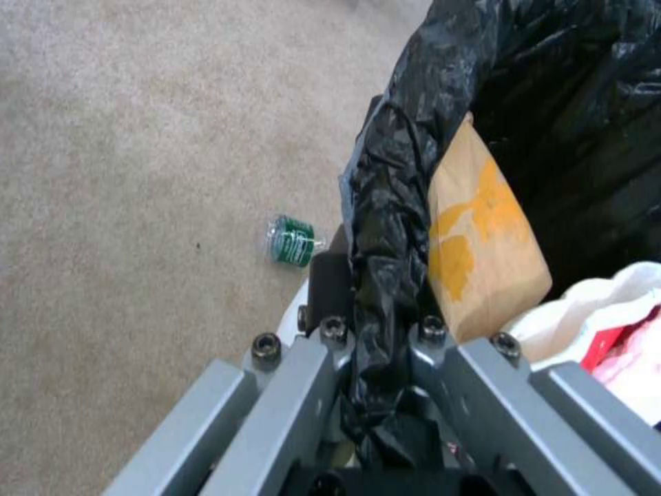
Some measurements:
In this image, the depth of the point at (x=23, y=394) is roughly 36.8 cm.
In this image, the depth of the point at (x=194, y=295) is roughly 49.8 cm.
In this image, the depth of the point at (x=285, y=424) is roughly 6.8 cm.
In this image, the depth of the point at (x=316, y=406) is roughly 8.1 cm.
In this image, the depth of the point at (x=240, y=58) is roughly 79.0 cm.
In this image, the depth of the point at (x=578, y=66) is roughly 17.4 cm.
